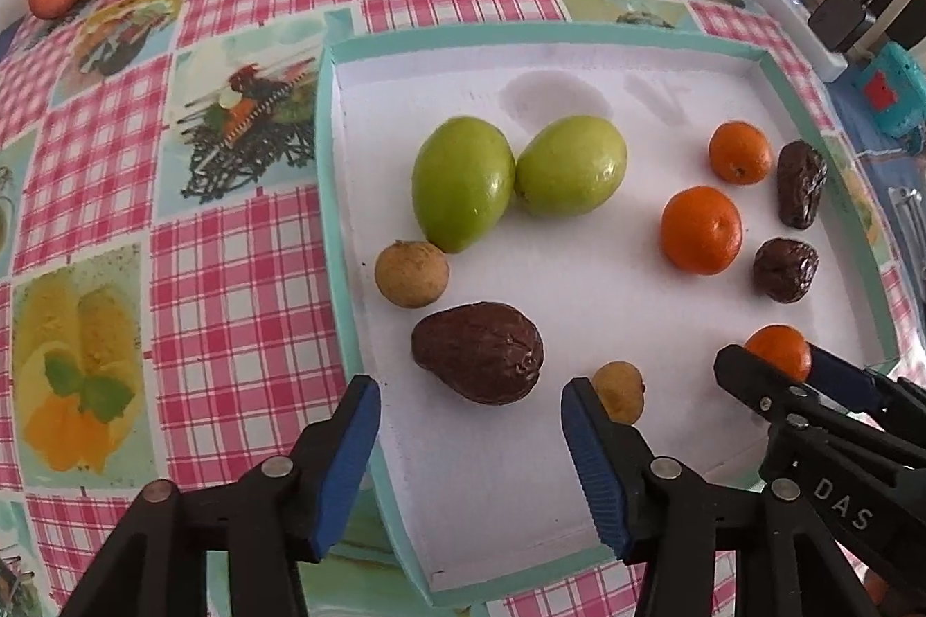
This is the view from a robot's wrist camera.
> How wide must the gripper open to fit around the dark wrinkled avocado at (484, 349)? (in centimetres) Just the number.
4.2
